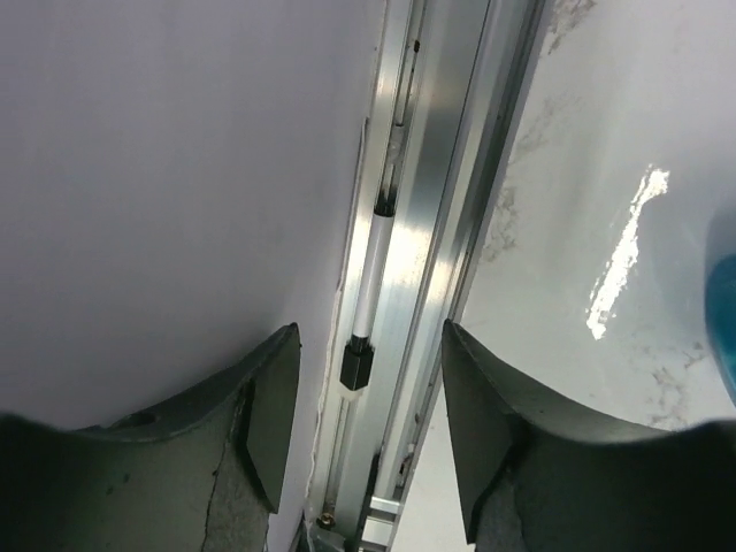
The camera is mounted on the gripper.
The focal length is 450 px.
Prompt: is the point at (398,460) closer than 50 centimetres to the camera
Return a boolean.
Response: true

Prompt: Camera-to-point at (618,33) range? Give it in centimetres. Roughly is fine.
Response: 13 centimetres

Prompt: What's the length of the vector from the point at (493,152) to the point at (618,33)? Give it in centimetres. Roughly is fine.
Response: 5 centimetres

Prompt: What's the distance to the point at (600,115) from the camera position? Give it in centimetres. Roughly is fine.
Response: 14 centimetres

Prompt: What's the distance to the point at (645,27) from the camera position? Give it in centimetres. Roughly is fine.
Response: 13 centimetres

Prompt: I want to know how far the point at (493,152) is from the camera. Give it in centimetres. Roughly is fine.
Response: 16 centimetres

